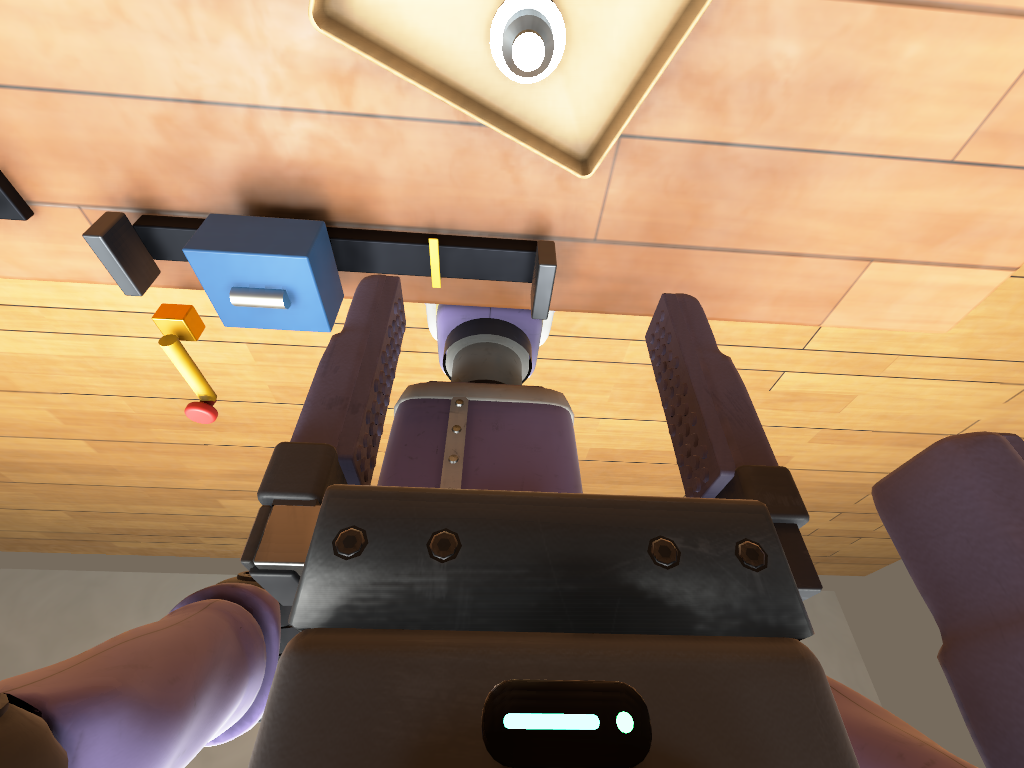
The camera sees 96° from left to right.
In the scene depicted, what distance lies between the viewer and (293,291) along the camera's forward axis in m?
0.364

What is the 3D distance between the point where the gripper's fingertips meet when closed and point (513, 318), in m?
0.474

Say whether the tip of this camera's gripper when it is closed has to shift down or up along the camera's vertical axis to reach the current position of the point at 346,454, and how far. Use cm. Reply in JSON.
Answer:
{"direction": "down", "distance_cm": 3.4}

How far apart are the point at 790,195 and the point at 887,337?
1650mm

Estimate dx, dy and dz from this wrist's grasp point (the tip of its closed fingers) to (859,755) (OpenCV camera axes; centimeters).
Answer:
(15.2, 18.9, 8.1)

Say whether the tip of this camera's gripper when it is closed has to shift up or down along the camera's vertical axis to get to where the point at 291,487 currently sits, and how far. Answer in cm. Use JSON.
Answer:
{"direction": "down", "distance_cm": 3.8}

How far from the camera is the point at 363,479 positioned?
93mm

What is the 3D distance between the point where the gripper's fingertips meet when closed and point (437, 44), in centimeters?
26.4

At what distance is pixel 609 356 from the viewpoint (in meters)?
1.704

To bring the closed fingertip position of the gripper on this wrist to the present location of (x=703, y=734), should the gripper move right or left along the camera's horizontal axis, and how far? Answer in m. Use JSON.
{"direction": "right", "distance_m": 0.017}

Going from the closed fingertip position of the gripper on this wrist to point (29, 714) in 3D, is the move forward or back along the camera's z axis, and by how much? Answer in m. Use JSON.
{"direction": "forward", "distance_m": 0.028}

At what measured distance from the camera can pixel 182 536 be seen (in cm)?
307.5

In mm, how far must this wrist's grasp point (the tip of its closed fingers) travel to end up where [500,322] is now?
471

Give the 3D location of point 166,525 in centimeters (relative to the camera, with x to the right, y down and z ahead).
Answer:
(-218.7, 89.6, 293.4)

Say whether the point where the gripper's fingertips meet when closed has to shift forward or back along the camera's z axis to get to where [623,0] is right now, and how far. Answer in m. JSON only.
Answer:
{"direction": "forward", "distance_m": 0.151}

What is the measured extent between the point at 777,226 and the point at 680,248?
0.265 ft

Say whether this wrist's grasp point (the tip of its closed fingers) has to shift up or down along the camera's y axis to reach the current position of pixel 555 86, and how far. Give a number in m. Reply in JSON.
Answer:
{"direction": "up", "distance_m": 0.181}

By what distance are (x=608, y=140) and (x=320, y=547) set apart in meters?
0.338

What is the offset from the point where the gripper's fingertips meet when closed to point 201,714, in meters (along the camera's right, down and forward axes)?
(-0.159, 0.185, 0.101)

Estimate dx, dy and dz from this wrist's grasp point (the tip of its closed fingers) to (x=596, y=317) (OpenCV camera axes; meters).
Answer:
(0.279, -0.202, 1.427)
